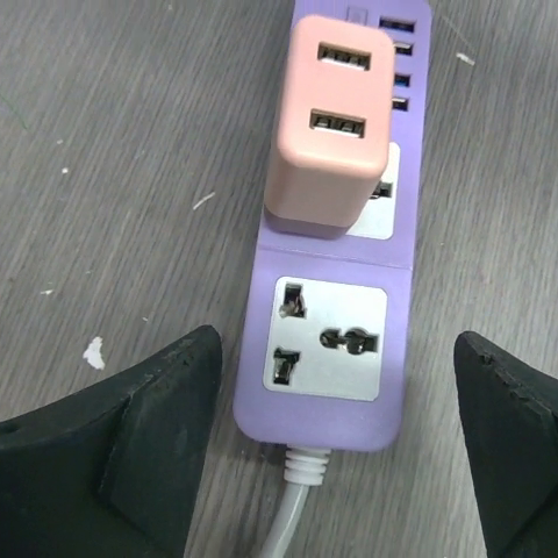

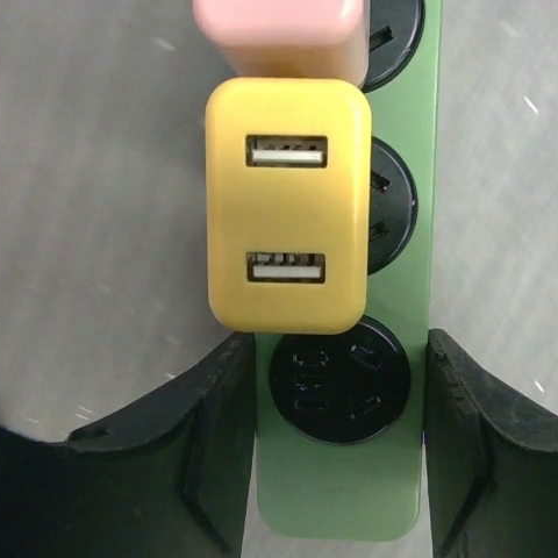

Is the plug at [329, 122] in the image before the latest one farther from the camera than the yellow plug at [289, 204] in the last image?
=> Yes.
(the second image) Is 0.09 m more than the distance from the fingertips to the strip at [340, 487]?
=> Yes.
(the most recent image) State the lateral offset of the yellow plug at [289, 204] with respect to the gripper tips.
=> 0.007 m left.
